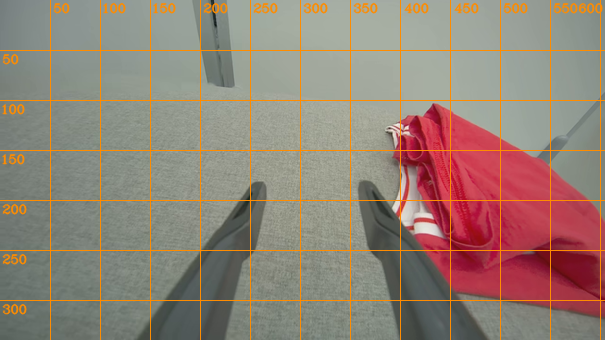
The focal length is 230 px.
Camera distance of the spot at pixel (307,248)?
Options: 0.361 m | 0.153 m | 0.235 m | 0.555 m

0.153 m

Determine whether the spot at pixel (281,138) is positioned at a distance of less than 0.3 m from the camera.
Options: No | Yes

Yes

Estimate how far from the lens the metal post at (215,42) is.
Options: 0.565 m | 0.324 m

0.565 m

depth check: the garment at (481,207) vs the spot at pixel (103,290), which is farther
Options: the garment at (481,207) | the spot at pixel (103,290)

the garment at (481,207)

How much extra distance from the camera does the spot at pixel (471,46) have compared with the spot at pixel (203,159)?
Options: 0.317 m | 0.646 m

0.317 m

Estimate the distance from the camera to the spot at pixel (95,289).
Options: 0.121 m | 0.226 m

0.121 m

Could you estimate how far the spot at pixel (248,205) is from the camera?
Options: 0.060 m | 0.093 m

0.093 m

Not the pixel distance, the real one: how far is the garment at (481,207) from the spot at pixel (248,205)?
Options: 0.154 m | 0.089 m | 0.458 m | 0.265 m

0.154 m

